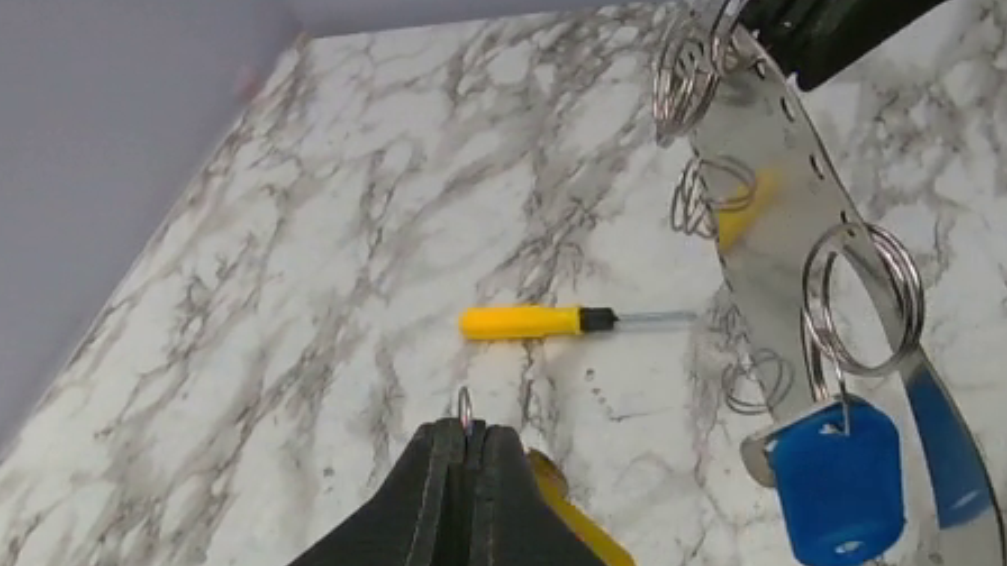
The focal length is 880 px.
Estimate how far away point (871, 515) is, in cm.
14.8
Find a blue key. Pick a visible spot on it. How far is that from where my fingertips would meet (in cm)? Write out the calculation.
Where the fingertips would meet: at (470, 448), depth ≈ 14.9 cm
Blue key: at (835, 461), depth ≈ 14.7 cm
Ahead = object depth − fingertip depth = 14.7 − 14.9 = -0.2 cm
Right of the fingertips ≈ 6.1 cm
Down from the fingertips ≈ 0.2 cm
Distance = √(ahead² + right² + down²) = √((-0.2)² + 6.1² + 0.2²) = 6.1 cm
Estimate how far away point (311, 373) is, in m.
0.58
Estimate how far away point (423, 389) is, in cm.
54.4
